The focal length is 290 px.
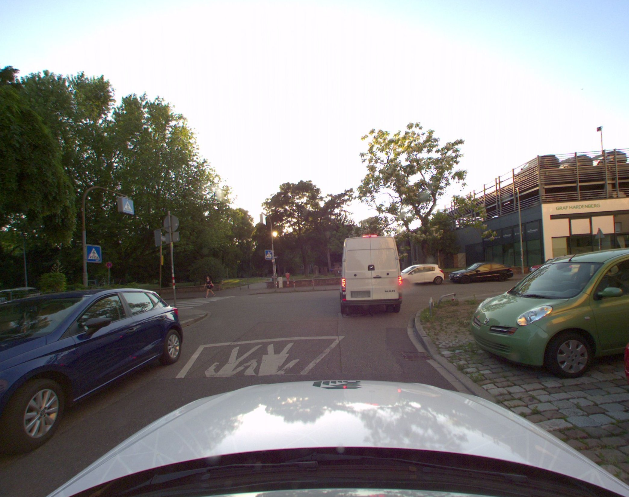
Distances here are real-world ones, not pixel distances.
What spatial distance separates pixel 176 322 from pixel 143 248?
30.8 m

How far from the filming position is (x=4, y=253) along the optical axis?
31.6 m

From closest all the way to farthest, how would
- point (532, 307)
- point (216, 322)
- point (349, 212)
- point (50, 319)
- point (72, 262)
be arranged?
point (532, 307), point (50, 319), point (216, 322), point (72, 262), point (349, 212)

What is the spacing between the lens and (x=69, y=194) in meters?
7.72

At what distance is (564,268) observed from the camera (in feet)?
13.9

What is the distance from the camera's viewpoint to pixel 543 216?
23070mm

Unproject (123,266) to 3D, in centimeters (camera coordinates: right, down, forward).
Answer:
(-2028, 194, 3245)

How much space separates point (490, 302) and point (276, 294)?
16.6m

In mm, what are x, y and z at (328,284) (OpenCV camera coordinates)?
(1311, 3165, 25456)

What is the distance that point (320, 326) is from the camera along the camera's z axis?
7.77 meters

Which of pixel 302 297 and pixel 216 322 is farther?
pixel 302 297

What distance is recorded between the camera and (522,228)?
2576 centimetres

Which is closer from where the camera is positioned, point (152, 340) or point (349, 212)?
point (152, 340)

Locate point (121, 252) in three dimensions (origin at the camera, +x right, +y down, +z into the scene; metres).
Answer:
(-18.23, 0.45, 29.09)

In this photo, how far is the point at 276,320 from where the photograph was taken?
360 inches

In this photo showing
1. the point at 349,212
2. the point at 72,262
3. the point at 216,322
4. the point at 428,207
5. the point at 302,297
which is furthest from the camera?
the point at 349,212

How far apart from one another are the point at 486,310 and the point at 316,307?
8.05 meters

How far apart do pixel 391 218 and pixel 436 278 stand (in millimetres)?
6247

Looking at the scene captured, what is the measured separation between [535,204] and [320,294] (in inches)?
803

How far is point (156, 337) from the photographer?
15.9ft

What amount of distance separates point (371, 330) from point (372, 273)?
7.43 ft

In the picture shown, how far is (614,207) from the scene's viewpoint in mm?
22397

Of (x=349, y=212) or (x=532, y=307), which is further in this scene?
(x=349, y=212)
